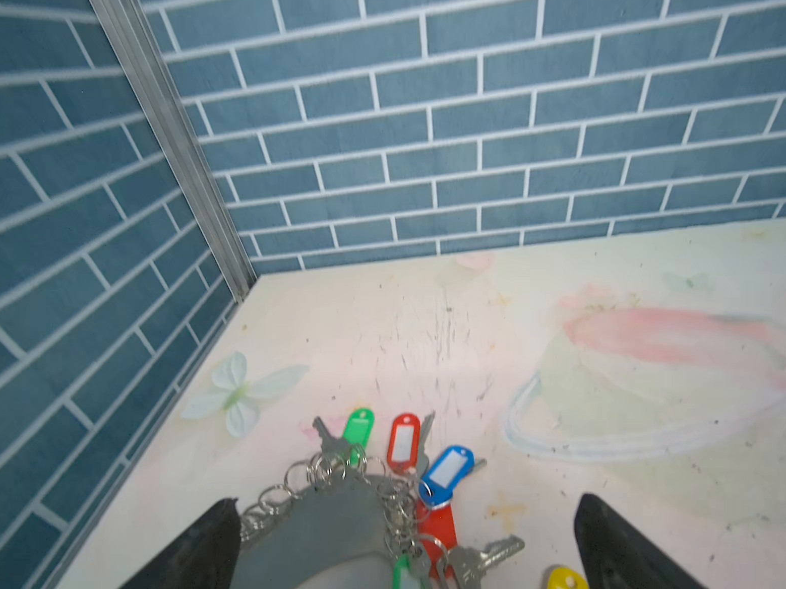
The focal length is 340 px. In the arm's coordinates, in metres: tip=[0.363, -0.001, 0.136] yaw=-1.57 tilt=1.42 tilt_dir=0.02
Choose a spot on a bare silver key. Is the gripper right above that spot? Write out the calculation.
Bare silver key: at (488, 552)
Going straight down, the gripper lands: below the image
Error right in the image ≈ 0.038 m
Error up in the image ≈ 0.040 m
Image right, in the arm's axes = (cos(yaw), sin(yaw)) = (cos(-1.57), sin(-1.57)) = (0.001, -1.000)
Image up, in the arm's axes = (-sin(yaw), cos(yaw)) = (1.000, 0.001)
Move = error right × image right + error up × image up = 0.038 × (0.001, -1.000) + 0.040 × (1.000, 0.001) = (0.040, -0.038) m
New position = tip + move = (0.363, -0.001) + (0.040, -0.038) = (0.403, -0.039) m
Length of the move = √(0.040² + (-0.038)²) = 0.055 m
Lined up (within 0.02 m)? 0.055 ≥ 0.02, so no
